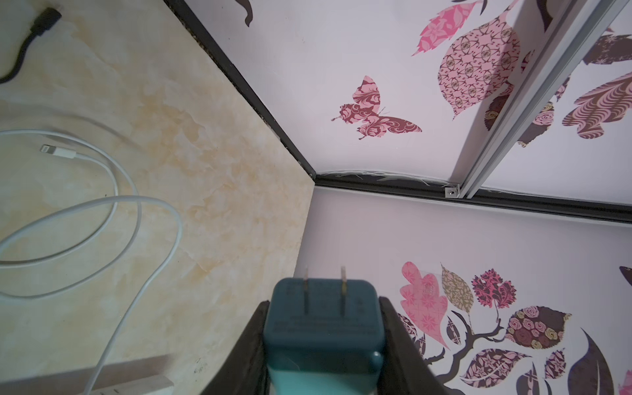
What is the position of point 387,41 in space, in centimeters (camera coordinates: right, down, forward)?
(9.4, -19.0, 30.6)

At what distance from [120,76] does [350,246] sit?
597 mm

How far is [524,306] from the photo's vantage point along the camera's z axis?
500mm

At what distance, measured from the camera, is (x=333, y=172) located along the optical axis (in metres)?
0.74

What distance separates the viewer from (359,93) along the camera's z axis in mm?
408

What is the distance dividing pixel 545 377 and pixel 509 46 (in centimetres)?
60.2

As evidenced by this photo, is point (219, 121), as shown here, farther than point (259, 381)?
Yes

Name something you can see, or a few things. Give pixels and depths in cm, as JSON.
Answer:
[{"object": "teal plug", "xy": [323, 318], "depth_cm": 7.5}]

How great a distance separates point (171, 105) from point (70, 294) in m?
0.20

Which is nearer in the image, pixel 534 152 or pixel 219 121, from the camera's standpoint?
pixel 219 121

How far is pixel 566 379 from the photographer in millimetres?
443

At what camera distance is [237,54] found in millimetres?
365

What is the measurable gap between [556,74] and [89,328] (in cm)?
54.4

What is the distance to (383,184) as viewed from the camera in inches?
27.10

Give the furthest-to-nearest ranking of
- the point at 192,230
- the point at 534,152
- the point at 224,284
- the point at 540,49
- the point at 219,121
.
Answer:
the point at 534,152, the point at 224,284, the point at 219,121, the point at 192,230, the point at 540,49

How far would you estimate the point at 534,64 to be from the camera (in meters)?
0.25

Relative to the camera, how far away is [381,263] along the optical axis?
62.4cm

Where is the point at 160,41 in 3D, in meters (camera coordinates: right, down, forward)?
(-0.184, -0.158, 0.255)
